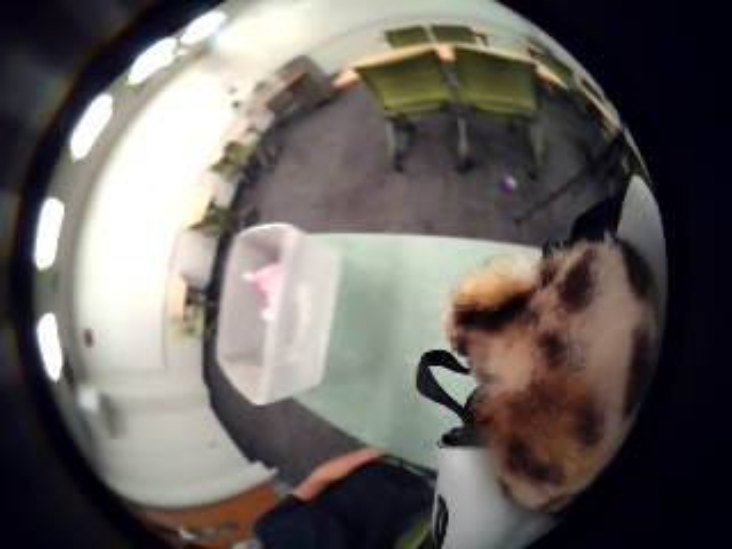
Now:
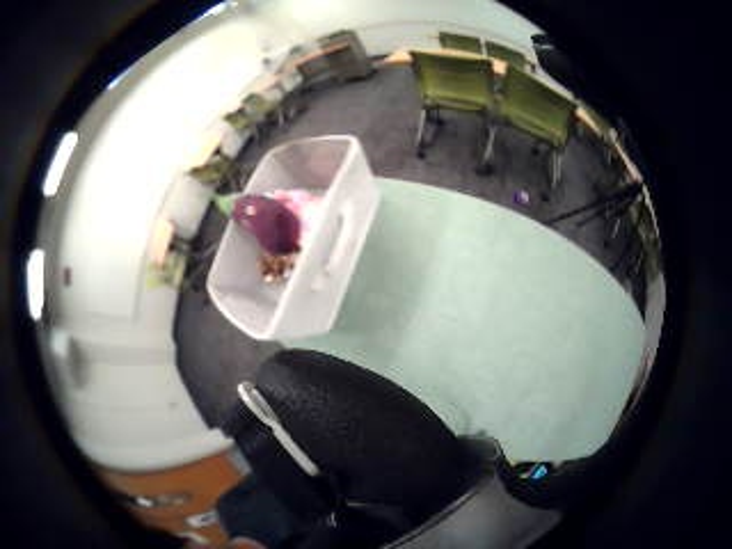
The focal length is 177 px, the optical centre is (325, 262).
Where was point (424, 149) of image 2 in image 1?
[401, 161]
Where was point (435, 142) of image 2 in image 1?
[411, 150]
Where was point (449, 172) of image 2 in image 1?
[430, 179]
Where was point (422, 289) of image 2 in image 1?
[389, 341]
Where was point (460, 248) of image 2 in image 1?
[423, 294]
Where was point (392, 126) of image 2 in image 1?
[366, 145]
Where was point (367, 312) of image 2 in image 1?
[345, 365]
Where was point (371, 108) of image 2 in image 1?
[344, 131]
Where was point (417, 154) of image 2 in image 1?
[395, 168]
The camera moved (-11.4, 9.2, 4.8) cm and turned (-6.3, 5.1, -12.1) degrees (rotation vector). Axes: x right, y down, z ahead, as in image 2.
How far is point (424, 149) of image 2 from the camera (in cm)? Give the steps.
In image 1: (401, 161)
Lens distortion: too large to triangulate
Depth ≈ 114.4 cm
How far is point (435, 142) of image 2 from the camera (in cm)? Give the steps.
In image 1: (411, 150)
Lens distortion: too large to triangulate
Depth ≈ 112.2 cm
